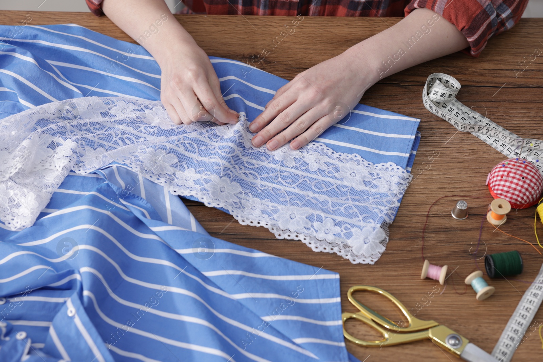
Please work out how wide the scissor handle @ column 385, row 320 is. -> The estimated width of the scissor handle @ column 385, row 320 is 4.1 centimeters.
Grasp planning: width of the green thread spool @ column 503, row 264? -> The span of the green thread spool @ column 503, row 264 from edge to edge is 2.7 centimeters.
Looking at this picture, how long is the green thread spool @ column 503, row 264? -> In real life, the green thread spool @ column 503, row 264 is about 4.4 centimeters long.
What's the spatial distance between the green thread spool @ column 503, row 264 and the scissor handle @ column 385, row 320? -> The Euclidean distance from the green thread spool @ column 503, row 264 to the scissor handle @ column 385, row 320 measures 15.3 centimeters.
